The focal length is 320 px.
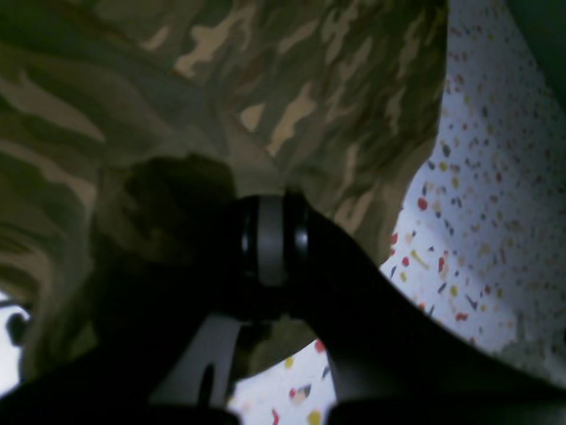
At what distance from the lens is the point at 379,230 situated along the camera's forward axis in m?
0.275

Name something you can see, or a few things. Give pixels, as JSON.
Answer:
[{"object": "shirt", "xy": [77, 106]}]

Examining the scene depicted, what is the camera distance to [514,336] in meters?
0.394

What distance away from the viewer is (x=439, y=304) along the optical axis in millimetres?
318

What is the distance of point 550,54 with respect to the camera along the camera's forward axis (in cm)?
53.7
